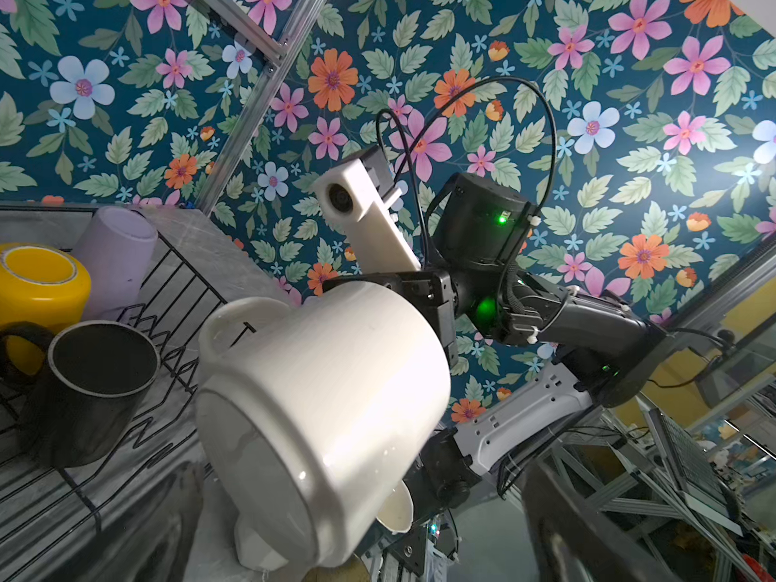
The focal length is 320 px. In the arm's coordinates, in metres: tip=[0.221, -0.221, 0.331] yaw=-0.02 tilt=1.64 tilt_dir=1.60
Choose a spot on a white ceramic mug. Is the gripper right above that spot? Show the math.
White ceramic mug: pixel (322, 401)
Where the gripper would land: (334, 511)
Offset right in the image ≈ -0.018 m
Offset up in the image ≈ 0.016 m
Image right, in the arm's axes = (cos(yaw), sin(yaw)) = (cos(-0.02), sin(-0.02)) = (1.000, -0.020)
Image up, in the arm's axes = (-sin(yaw), cos(yaw)) = (0.020, 1.000)
Move = offset right * image right + offset up * image up = -0.018 * (1.000, -0.020) + 0.016 * (0.020, 1.000) = (-0.018, 0.016) m
New position = tip + move = (0.221, -0.221) + (-0.018, 0.016) = (0.203, -0.205) m
Length of the move = sqrt((-0.018)^2 + 0.016^2) = 0.024 m
Lined up (within 0.02 m)? 0.024 >= 0.02, so no
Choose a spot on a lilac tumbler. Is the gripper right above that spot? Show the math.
Lilac tumbler: pixel (115, 245)
Where the gripper would land: (334, 511)
Offset right in the image ≈ -0.213 m
Offset up in the image ≈ 0.281 m
Image right, in the arm's axes = (cos(yaw), sin(yaw)) = (cos(-0.02), sin(-0.02)) = (1.000, -0.020)
Image up, in the arm's axes = (-sin(yaw), cos(yaw)) = (0.020, 1.000)
Move = offset right * image right + offset up * image up = -0.213 * (1.000, -0.020) + 0.281 * (0.020, 1.000) = (-0.207, 0.285) m
New position = tip + move = (0.221, -0.221) + (-0.207, 0.285) = (0.014, 0.064) m
Length of the move = sqrt((-0.207)^2 + 0.285^2) = 0.352 m
Lined up (within 0.02 m)? 0.352 >= 0.02, so no
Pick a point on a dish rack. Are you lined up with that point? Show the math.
Dish rack: pixel (8, 514)
Where the gripper would land: (334, 511)
Offset right in the image ≈ -0.132 m
Offset up in the image ≈ 0.119 m
Image right, in the arm's axes = (cos(yaw), sin(yaw)) = (cos(-0.02), sin(-0.02)) = (1.000, -0.020)
Image up, in the arm's axes = (-sin(yaw), cos(yaw)) = (0.020, 1.000)
Move = offset right * image right + offset up * image up = -0.132 * (1.000, -0.020) + 0.119 * (0.020, 1.000) = (-0.130, 0.122) m
New position = tip + move = (0.221, -0.221) + (-0.130, 0.122) = (0.091, -0.099) m
Length of the move = sqrt((-0.130)^2 + 0.122^2) = 0.178 m
Lined up (within 0.02 m)? 0.178 >= 0.02, so no
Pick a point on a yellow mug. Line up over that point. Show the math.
Yellow mug: pixel (28, 282)
Where the gripper would land: (334, 511)
Offset right in the image ≈ -0.222 m
Offset up in the image ≈ 0.197 m
Image right, in the arm's axes = (cos(yaw), sin(yaw)) = (cos(-0.02), sin(-0.02)) = (1.000, -0.020)
Image up, in the arm's axes = (-sin(yaw), cos(yaw)) = (0.020, 1.000)
Move = offset right * image right + offset up * image up = -0.222 * (1.000, -0.020) + 0.197 * (0.020, 1.000) = (-0.218, 0.201) m
New position = tip + move = (0.221, -0.221) + (-0.218, 0.201) = (0.003, -0.020) m
Length of the move = sqrt((-0.218)^2 + 0.201^2) = 0.297 m
Already lined up (within 0.02 m)? 0.297 >= 0.02, so no
